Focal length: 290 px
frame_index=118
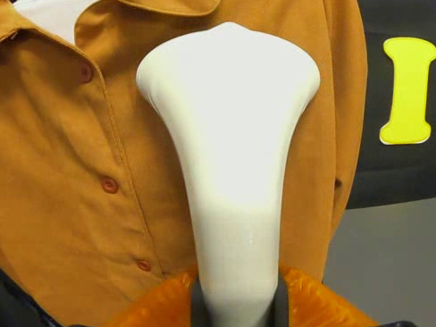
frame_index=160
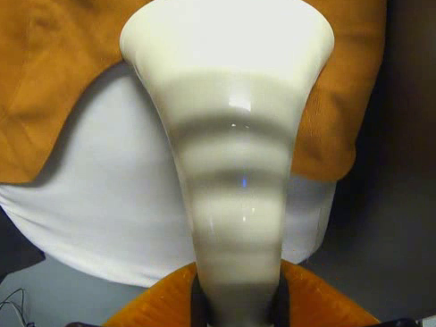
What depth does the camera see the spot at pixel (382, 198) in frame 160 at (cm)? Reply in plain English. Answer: The spot at pixel (382, 198) in frame 160 sits about 16.8 centimeters away.
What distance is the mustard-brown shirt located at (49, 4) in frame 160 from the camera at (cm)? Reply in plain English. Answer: Looks like 12.6 centimeters.
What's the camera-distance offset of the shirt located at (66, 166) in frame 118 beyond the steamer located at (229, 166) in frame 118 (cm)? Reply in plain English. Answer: Estimated 10.7 centimeters.
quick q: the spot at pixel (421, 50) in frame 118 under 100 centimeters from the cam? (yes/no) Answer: Yes.
